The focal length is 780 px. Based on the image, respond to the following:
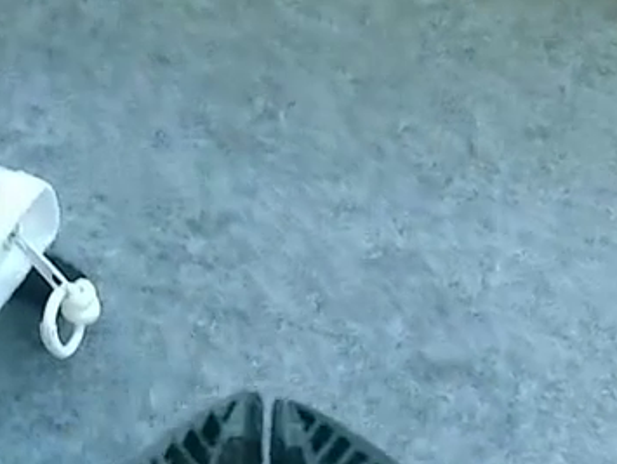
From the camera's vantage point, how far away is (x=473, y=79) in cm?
34.6

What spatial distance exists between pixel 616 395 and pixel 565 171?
0.100m

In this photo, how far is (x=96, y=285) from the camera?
25.6cm

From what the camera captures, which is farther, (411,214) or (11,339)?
(411,214)

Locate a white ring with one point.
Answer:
[68,315]

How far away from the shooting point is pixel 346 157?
1.007 ft

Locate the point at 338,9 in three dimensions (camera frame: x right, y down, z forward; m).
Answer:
(0.013, -0.100, 0.358)

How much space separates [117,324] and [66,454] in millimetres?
43

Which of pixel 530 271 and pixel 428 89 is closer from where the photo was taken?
pixel 530 271

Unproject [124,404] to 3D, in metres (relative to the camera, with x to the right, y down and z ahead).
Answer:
(-0.055, 0.052, 0.235)

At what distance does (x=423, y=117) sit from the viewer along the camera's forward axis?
0.327 metres

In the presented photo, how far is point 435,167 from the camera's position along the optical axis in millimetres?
312

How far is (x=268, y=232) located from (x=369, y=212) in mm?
40

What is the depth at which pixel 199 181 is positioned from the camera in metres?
0.288

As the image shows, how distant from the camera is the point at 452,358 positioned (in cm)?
26.3

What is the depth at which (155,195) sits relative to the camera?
28.1cm

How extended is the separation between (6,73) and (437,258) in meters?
0.176

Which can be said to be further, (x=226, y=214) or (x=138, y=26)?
(x=138, y=26)
